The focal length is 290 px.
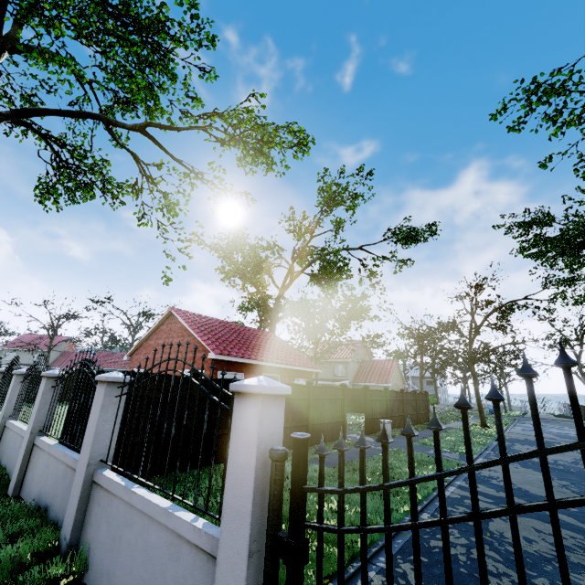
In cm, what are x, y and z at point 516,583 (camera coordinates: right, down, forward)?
(318, 413, 415)

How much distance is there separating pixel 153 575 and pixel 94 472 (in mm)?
1983

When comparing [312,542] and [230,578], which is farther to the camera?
[312,542]

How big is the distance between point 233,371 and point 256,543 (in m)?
15.6

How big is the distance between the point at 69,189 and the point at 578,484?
101 ft

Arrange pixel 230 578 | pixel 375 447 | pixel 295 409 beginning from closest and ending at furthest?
pixel 230 578 → pixel 295 409 → pixel 375 447

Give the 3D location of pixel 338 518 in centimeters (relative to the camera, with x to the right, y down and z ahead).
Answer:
(32, 157, 202)

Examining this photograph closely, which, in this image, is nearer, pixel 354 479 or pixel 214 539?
pixel 214 539

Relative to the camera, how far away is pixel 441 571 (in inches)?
170

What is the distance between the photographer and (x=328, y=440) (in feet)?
42.9

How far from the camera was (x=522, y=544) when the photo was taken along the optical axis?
5.29 m

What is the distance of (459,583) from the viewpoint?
13.4 feet

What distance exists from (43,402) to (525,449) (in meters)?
21.0

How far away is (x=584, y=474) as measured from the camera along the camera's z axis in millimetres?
10703

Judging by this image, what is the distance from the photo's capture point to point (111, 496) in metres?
3.87

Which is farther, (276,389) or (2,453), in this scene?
(2,453)

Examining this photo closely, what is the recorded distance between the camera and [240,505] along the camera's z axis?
242 centimetres

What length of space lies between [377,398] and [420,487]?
10.2m

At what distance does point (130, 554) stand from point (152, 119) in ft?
84.9

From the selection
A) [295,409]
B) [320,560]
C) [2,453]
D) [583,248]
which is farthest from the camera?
[583,248]

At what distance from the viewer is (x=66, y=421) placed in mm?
5918

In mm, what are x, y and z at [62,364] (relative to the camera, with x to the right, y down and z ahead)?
(-44234, 13806, 56281)

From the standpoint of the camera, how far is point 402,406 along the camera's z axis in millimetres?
20891
